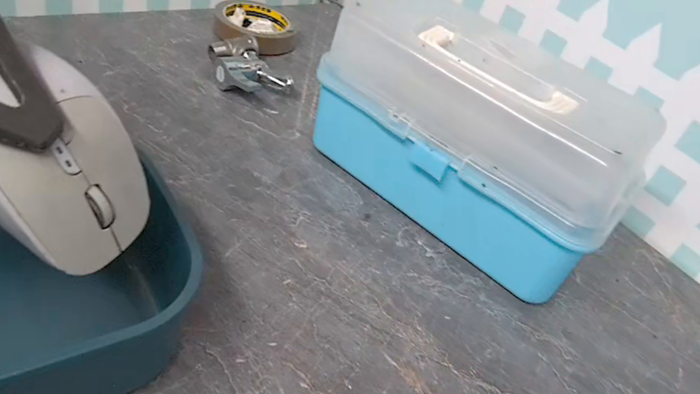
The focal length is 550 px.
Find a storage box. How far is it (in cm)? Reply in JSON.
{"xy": [496, 141], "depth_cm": 39.6}
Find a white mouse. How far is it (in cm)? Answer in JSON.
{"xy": [67, 199], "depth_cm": 22.6}
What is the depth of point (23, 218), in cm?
21.5
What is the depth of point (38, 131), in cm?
20.5
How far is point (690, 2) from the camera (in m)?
0.505
